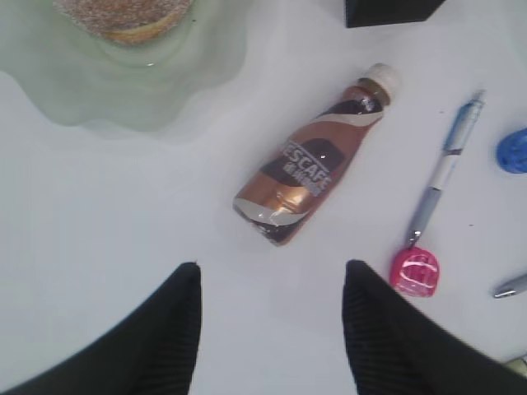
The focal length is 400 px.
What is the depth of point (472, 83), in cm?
35.9
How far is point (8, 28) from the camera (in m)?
0.318
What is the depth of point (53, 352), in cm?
36.0
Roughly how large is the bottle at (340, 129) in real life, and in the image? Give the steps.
Real size ≈ 17.4 cm
Opposite edges: (255, 226), (393, 70)
Size in the image = √((393 − 255)² + (226 − 70)²) = 208 px
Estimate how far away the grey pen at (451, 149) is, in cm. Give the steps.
Real size ≈ 14.9 cm
Opposite edges: (407, 245), (479, 91)
Size in the image = √((479 − 407)² + (245 − 91)²) = 170 px
Depth = focal length × real size ÷ size in the image = 400 × 14.9 ÷ 170 = 35.1 cm
